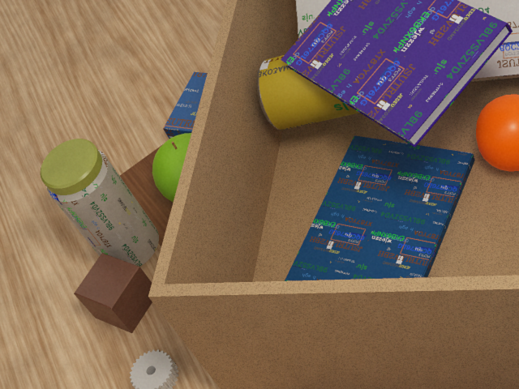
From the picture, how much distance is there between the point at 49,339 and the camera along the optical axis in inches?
40.87

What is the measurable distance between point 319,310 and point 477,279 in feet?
0.419

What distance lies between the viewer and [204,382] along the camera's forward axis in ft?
3.106

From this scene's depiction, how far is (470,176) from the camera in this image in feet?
3.234

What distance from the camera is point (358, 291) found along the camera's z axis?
0.748 metres

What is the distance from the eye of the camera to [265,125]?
1.054 meters

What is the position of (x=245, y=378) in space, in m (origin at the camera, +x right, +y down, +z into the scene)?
(-0.013, 0.167, 0.907)

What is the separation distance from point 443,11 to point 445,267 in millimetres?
234

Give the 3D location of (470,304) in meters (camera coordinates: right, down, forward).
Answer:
(0.154, 0.080, 0.734)

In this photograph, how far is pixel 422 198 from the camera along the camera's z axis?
3.197ft

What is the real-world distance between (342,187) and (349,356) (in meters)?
0.229

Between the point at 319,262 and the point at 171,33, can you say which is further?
the point at 171,33

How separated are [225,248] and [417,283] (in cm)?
24.7

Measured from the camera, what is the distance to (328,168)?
105.1 centimetres

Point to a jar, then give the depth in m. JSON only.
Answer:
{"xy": [99, 202], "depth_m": 0.968}

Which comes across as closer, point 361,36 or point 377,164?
point 361,36

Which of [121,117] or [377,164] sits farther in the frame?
[121,117]

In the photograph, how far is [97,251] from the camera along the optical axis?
1.034 m

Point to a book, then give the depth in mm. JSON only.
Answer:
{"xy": [397, 57], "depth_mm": 901}
